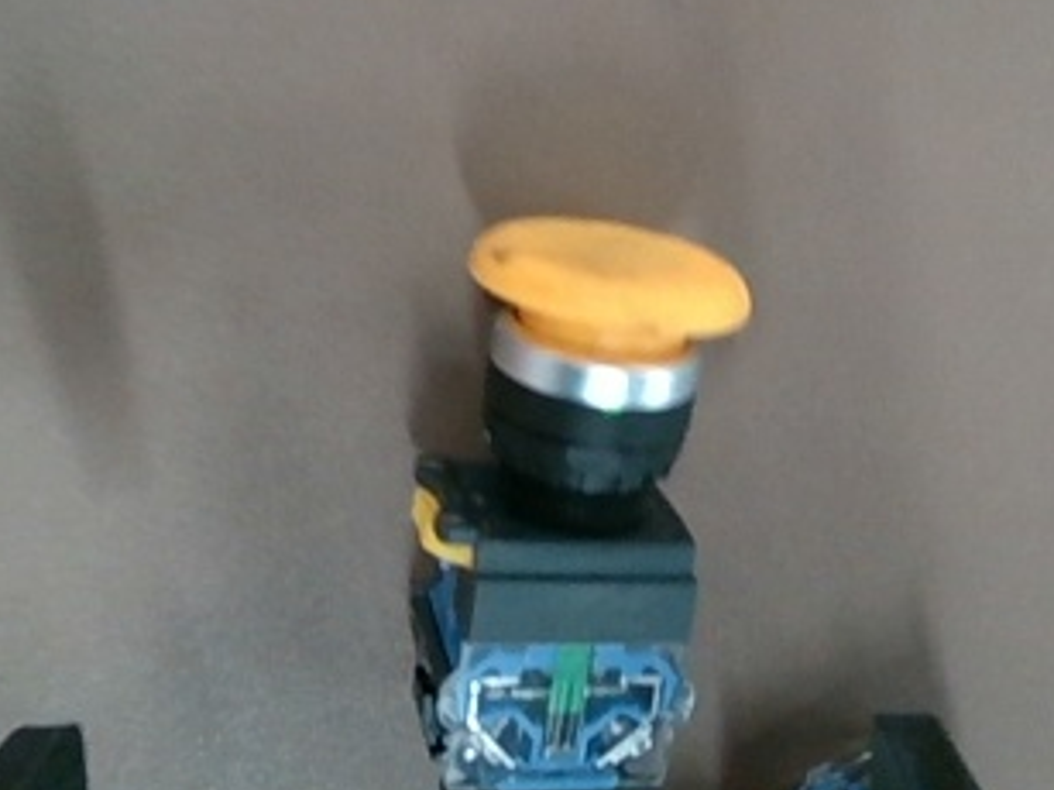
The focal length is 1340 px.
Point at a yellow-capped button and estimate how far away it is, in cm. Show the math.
Location: (595, 286)
Opposite edges: (476, 277), (749, 304)
Apparent size = √((749 - 476)² + (304 - 277)²) = 274 px
Physical size ≈ 3.7 cm
Distance = focal length × physical size / apparent size = 1340 × 3.7 / 274 = 18.1 cm
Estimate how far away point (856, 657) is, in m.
0.227
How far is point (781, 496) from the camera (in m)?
0.217
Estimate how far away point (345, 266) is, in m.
0.191
